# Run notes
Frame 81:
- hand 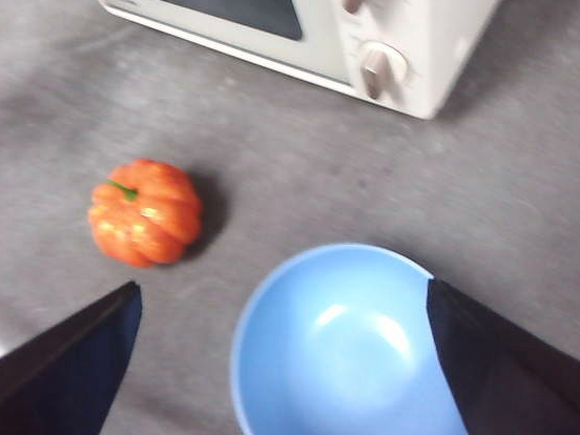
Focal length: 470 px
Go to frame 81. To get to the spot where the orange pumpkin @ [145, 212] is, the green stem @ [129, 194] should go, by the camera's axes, 0.5 inches right, 0.5 inches down and 0.2 inches back.
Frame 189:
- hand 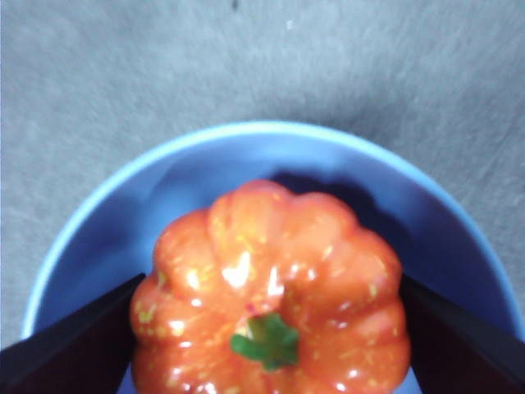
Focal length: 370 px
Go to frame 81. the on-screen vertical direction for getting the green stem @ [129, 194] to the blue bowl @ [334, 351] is down
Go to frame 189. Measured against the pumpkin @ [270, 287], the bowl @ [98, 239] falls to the left in the image.
